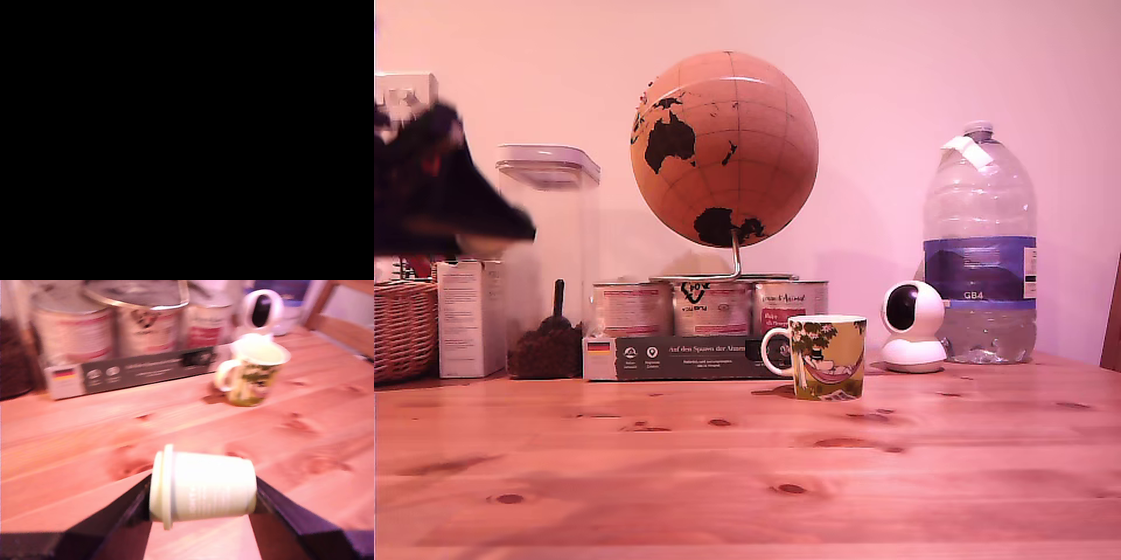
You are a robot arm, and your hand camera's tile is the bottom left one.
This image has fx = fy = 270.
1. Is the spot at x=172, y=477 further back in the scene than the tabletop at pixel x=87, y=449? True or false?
false
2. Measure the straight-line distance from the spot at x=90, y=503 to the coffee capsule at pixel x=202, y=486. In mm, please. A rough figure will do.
Around 208 millimetres.
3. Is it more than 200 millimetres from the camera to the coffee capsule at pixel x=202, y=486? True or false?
false
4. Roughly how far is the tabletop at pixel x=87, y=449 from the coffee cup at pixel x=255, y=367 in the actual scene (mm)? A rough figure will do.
They're about 248 millimetres apart.
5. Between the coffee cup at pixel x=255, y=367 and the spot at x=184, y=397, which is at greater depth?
The farther one is the spot at x=184, y=397.
